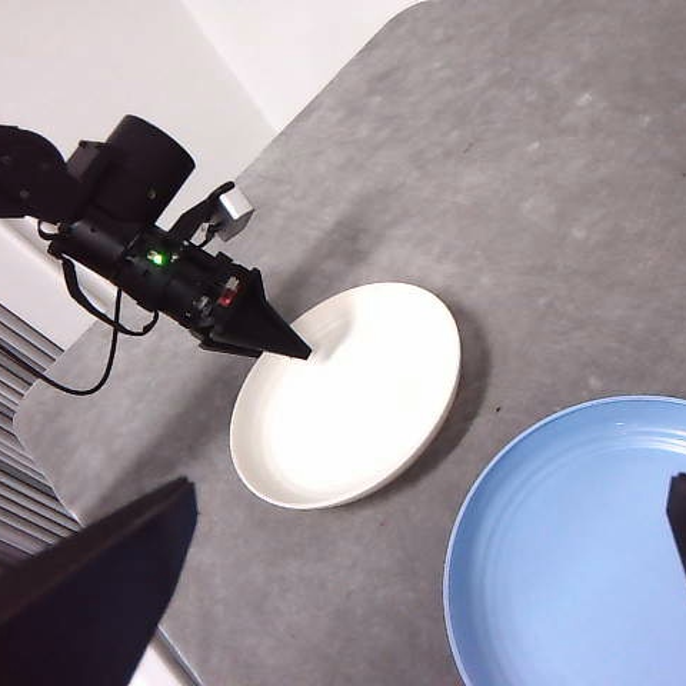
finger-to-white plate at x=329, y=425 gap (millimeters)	378
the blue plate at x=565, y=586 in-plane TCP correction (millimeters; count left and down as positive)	[-71, 178]
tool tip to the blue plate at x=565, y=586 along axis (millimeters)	173
